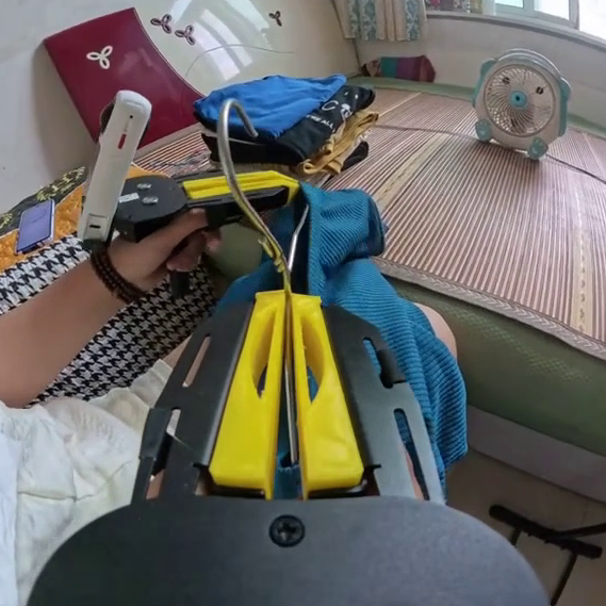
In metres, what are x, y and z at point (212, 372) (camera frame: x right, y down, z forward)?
(-0.026, 0.020, 0.081)

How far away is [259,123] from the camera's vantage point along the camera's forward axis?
480mm

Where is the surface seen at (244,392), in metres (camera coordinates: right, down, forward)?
(-0.016, 0.024, 0.077)

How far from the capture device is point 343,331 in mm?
98

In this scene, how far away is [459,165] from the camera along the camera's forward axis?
2.066 ft

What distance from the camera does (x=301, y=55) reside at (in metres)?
1.212

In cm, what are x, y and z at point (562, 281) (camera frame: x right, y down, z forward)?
(40.7, -3.4, 36.2)

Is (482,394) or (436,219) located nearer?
(482,394)

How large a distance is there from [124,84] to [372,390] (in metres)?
1.094

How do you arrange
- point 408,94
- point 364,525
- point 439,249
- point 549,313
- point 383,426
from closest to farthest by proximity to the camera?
point 364,525, point 383,426, point 549,313, point 439,249, point 408,94

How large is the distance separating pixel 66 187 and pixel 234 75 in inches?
32.86

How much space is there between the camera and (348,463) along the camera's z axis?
0.203 feet

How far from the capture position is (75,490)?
0.143 m

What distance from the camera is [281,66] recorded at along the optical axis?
3.754 feet

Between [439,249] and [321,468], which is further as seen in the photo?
[439,249]

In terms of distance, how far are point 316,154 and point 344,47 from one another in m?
1.532

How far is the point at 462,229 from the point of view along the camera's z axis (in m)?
0.478

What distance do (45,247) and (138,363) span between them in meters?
0.335

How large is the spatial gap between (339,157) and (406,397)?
595mm

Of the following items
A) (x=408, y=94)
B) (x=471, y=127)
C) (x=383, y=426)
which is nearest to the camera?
(x=383, y=426)

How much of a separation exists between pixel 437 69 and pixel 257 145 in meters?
1.573

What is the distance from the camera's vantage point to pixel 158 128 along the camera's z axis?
0.829 meters
